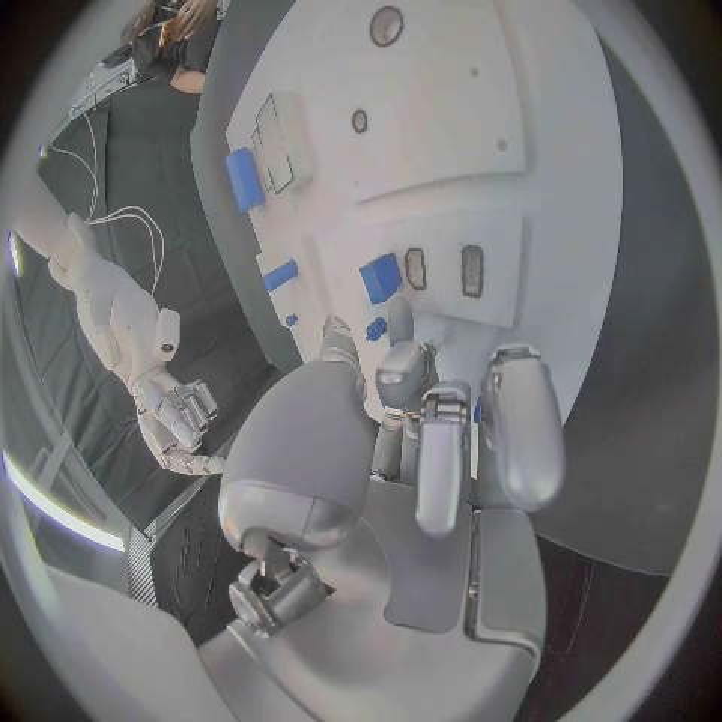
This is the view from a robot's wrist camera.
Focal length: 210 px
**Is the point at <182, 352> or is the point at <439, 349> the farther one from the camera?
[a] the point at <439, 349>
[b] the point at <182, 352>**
b

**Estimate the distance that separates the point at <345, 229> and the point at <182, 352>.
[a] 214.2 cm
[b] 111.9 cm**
b

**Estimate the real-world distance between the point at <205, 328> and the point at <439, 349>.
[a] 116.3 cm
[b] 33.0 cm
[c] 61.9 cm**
a

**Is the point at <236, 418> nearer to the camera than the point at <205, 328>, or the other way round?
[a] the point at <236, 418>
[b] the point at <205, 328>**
b

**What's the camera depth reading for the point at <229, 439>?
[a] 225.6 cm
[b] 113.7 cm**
b

